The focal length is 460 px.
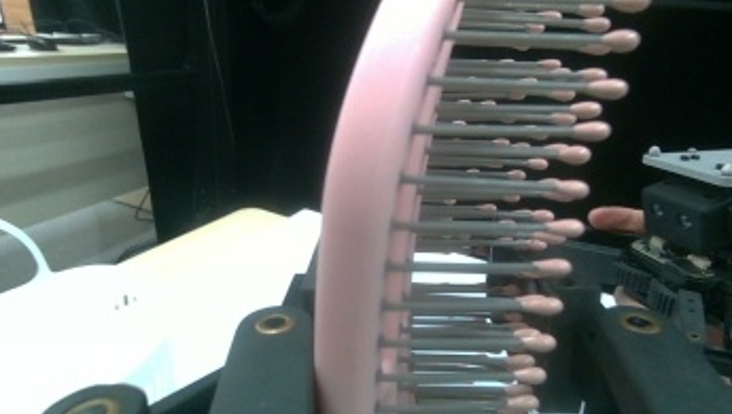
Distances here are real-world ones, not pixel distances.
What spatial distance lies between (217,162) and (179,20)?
0.416 meters

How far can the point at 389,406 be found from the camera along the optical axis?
2.69 inches

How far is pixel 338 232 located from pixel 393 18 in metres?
0.030

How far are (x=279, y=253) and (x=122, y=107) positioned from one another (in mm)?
1387

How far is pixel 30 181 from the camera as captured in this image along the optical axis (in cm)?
142.5

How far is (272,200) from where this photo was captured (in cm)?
168.3

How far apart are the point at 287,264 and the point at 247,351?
0.456 m

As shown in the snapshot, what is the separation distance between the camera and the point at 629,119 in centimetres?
103.0

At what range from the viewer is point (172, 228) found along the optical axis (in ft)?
4.889

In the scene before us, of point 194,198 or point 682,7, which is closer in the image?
point 682,7

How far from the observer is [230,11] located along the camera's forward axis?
1.381m

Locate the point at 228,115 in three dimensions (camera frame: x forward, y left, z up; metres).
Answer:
(1.470, 0.430, 0.285)

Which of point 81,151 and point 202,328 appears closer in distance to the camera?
point 202,328

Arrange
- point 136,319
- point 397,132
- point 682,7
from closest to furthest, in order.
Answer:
point 397,132
point 136,319
point 682,7

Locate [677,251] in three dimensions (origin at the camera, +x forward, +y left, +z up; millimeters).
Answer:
(244, -172, -24)

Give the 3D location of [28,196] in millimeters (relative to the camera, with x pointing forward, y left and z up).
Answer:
(1430, 1018, 31)

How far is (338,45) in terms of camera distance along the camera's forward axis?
4.458 ft

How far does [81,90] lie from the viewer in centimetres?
110.2

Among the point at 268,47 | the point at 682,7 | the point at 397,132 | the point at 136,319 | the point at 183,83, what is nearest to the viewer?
the point at 397,132

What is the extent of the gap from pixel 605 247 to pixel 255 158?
1437mm

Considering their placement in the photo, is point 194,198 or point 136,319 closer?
point 136,319

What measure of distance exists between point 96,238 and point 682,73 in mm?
1822

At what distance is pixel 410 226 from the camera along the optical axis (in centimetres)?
6.6
